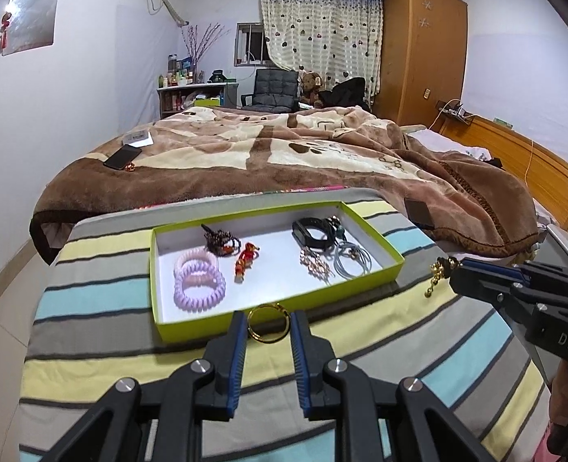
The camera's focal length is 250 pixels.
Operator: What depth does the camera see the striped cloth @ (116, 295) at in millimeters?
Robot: 224 millimetres
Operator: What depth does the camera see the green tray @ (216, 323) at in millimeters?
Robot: 196 millimetres
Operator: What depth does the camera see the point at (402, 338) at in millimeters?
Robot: 221 millimetres
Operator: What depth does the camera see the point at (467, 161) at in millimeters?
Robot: 821 millimetres
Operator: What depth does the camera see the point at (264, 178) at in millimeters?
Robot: 651 millimetres
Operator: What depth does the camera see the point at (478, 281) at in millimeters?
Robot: 118 millimetres
